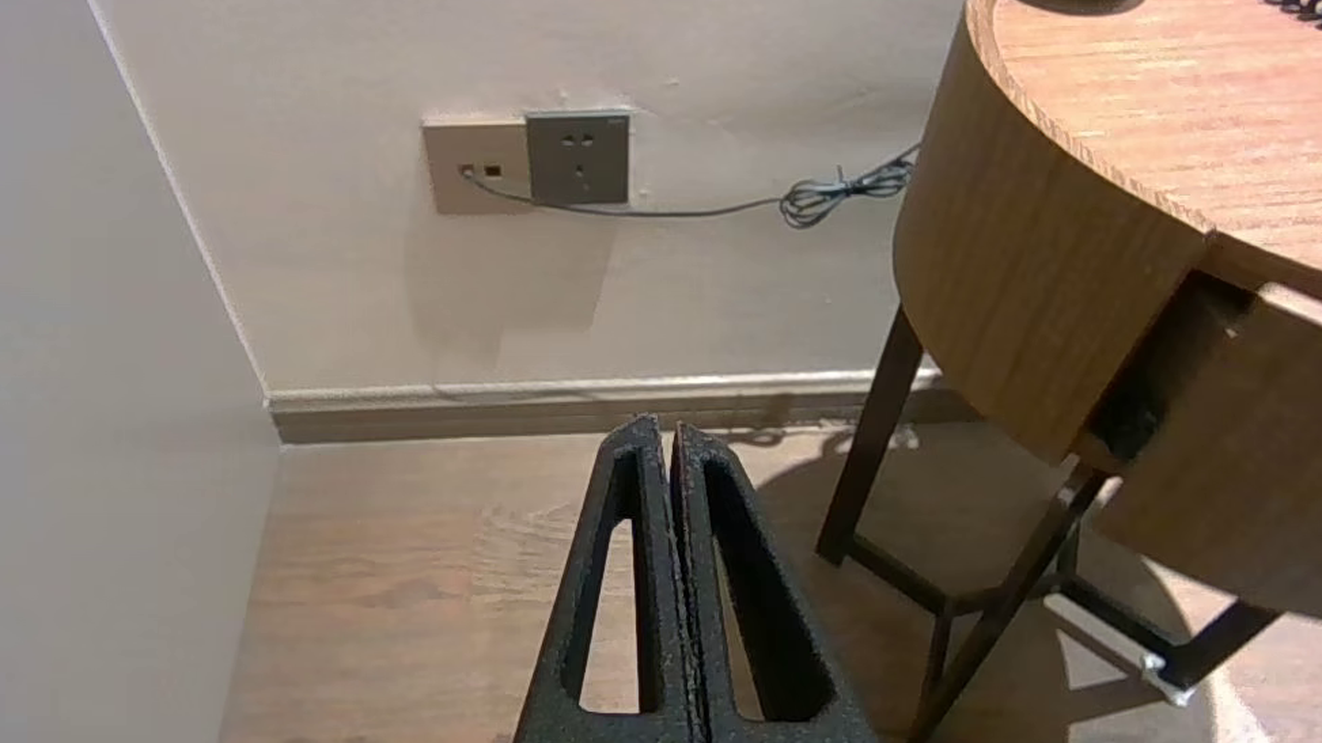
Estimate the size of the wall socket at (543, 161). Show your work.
Actual span ≈ 17.4 cm
Edge pixels: (429, 169), (628, 156)
Span in the image = √((628 - 429)² + (169 - 156)²) = 199 px
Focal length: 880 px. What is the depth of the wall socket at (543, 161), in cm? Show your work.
Distance from the camera = focal length × actual span / span in the image = 880 × 17.4 / 199 = 76.9 cm
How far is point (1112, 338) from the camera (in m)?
0.402
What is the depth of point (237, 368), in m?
0.905
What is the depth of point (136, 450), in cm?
68.5
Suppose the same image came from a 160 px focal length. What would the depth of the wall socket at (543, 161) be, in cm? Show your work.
Distance from the camera = focal length × actual span / span in the image = 160 × 17.4 / 199 = 14.0 cm
